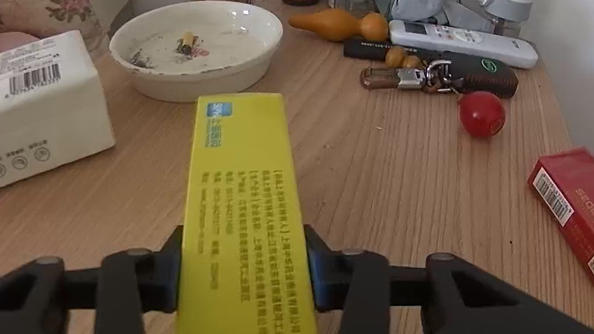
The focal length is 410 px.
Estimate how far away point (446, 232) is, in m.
0.182
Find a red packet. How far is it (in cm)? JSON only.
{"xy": [577, 212], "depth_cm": 15.6}
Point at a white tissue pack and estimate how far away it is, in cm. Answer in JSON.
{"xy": [24, 112], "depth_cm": 19.9}
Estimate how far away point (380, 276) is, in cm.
8.2
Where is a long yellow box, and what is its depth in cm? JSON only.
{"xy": [245, 287], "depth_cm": 10.2}
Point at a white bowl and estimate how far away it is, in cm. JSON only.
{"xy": [233, 67], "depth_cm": 26.4}
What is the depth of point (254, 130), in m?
0.154
